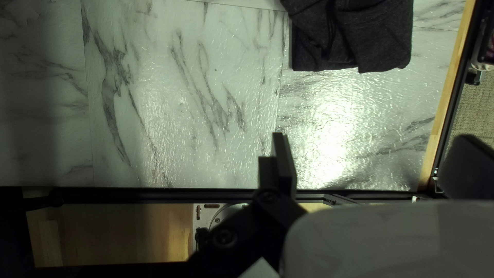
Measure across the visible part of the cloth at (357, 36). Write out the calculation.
True span ≈ 17.9 cm
Edge pixels: (291, 36), (411, 36)
Apparent span = 411 - 291 = 120 px
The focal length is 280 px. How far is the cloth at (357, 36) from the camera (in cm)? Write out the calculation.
Depth = focal length × true span / apparent span = 280 × 17.9 / 120 = 41.8 cm
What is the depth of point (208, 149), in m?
0.492
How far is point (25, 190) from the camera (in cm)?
46.7
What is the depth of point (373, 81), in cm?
49.9
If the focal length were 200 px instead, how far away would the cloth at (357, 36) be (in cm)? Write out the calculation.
Depth = focal length × true span / apparent span = 200 × 17.9 / 120 = 29.8 cm
